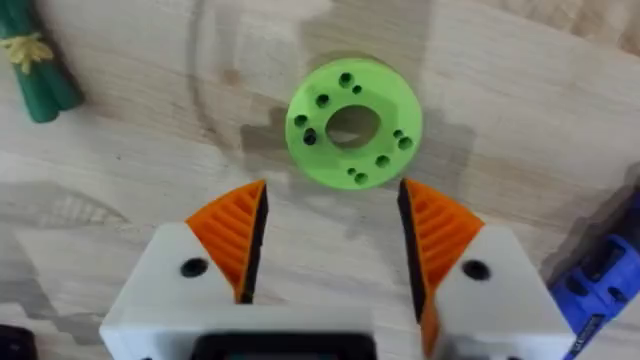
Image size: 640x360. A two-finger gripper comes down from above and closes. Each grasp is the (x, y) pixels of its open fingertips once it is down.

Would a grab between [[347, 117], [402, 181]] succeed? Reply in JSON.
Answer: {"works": true}

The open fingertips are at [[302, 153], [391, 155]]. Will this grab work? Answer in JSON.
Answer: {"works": false, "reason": "too_narrow"}

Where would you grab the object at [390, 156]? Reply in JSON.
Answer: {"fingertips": [[353, 122], [432, 104]]}

